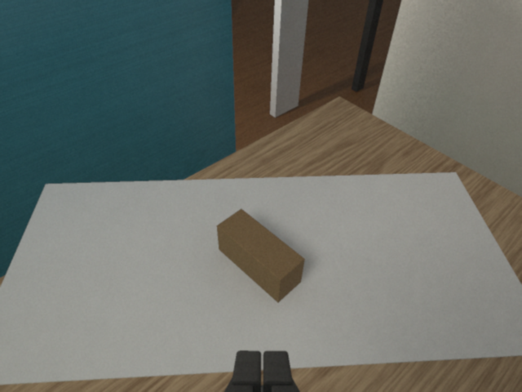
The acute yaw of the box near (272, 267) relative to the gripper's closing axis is 45°.
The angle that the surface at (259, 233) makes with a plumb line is 90°.
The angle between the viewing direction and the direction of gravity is 44°.
